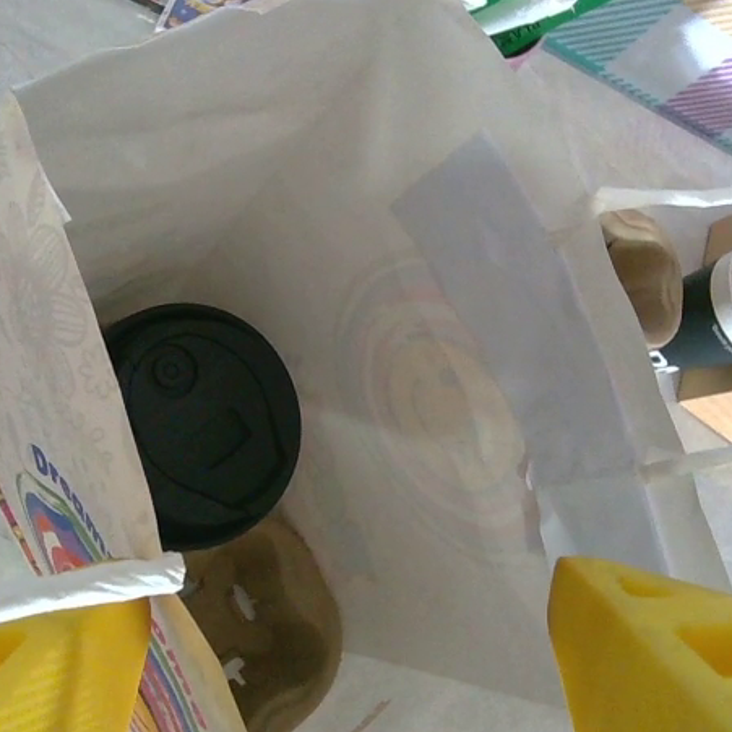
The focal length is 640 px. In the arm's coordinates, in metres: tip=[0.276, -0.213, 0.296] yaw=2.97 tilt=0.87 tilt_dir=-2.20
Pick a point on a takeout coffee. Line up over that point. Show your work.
Takeout coffee: pixel (203, 424)
Going straight down, the gripper lands at: (94, 563)
Gap right in the image ~ 0.013 m
Gap up in the image ~ 0.049 m
Image right, in the arm's axes = (cos(yaw), sin(yaw)) = (cos(2.97), sin(2.97)) = (-0.985, 0.171)
Image up, in the arm's axes = (-sin(yaw), cos(yaw)) = (-0.171, -0.985)
Move = gap right * image right + gap up * image up = 0.013 * (-0.985, 0.171) + 0.049 * (-0.171, -0.985) = (-0.021, -0.046) m
Target = tip + move = (0.276, -0.213) + (-0.021, -0.046) = (0.255, -0.259) m
Distance to move = sqrt((-0.021)**2 + (-0.046)**2) = 0.051 m
Lined up before the move (within 0.02 m)? 0.051 >= 0.02, so no
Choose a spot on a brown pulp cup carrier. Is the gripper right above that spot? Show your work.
Brown pulp cup carrier: pixel (275, 619)
Going straight down, the gripper lands at: (94, 563)
Gap right in the image ~ 0.090 m
Gap up in the image ~ -0.029 m
Image right, in the arm's axes = (cos(yaw), sin(yaw)) = (cos(2.97), sin(2.97)) = (-0.985, 0.171)
Image up, in the arm's axes = (-sin(yaw), cos(yaw)) = (-0.171, -0.985)
Move = gap right * image right + gap up * image up = 0.090 * (-0.985, 0.171) + (-0.029) * (-0.171, -0.985) = (-0.084, 0.044) m
Target = tip + move = (0.276, -0.213) + (-0.084, 0.044) = (0.192, -0.169) m
Distance to move = sqrt((-0.084)**2 + 0.044**2) = 0.095 m
Lined up (within 0.02 m)? 0.095 >= 0.02, so no
